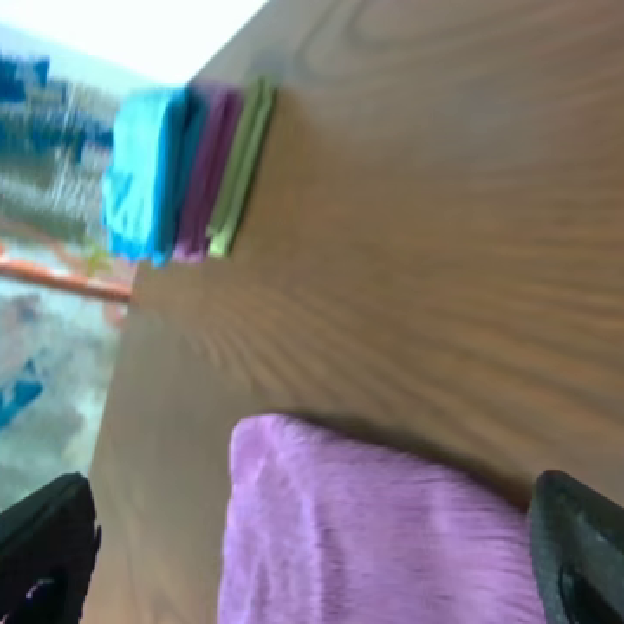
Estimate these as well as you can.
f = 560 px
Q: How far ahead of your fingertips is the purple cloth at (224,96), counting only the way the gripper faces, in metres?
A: approx. 0.424m
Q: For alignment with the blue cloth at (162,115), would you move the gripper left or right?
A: left
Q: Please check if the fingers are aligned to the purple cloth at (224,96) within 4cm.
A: nope
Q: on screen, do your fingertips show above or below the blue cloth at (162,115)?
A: below
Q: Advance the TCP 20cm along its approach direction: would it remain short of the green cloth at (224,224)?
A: yep
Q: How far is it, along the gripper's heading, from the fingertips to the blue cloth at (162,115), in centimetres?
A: approx. 40.3cm
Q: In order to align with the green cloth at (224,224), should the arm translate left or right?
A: left
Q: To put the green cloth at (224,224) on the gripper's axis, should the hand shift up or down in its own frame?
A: down
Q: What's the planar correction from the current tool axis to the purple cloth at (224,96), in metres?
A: left 0.070m, then up 0.039m
